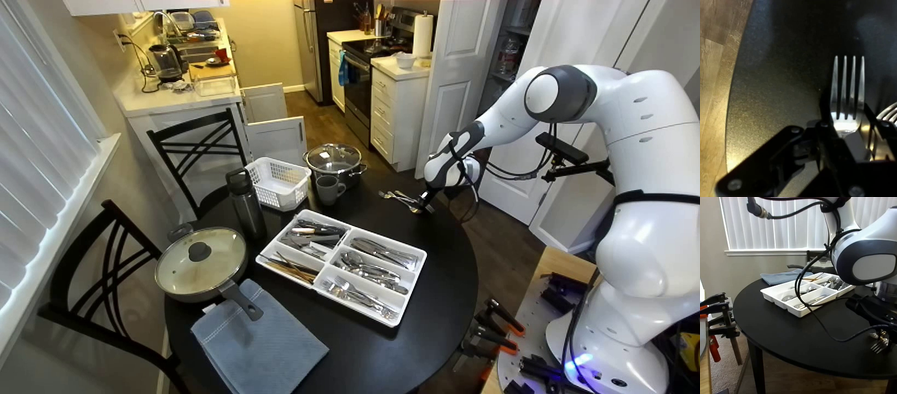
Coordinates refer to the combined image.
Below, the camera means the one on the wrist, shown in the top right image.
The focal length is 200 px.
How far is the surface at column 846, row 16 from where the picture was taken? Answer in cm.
about 13.1cm
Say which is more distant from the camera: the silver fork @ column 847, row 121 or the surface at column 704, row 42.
the surface at column 704, row 42
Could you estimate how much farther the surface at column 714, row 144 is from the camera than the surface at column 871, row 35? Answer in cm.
about 111.5cm
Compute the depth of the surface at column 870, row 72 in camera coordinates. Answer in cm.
about 15.3cm
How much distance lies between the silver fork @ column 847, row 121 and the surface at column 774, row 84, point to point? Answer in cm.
about 6.4cm
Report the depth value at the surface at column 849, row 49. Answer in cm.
about 14.3cm
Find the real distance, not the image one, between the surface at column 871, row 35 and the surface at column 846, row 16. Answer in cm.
about 2.3cm
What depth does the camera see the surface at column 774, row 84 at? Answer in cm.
about 15.9cm
